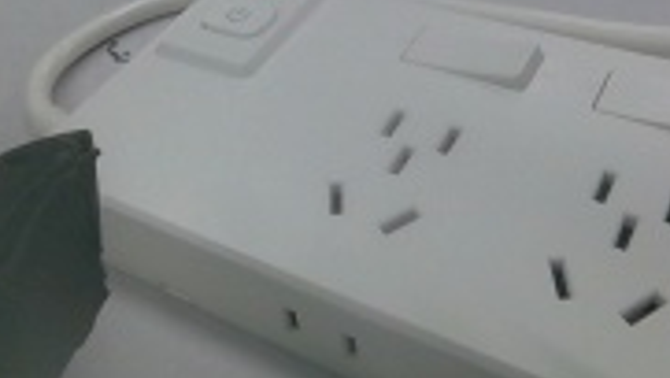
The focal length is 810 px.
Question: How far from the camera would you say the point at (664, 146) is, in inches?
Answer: 6.1 inches

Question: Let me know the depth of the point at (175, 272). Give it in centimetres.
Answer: 16.6 centimetres

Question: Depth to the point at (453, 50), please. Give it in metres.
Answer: 0.182 metres

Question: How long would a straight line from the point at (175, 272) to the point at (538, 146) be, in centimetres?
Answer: 7.7 centimetres

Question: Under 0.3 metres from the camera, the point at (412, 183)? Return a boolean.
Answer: true

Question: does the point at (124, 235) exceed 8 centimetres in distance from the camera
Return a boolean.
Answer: true

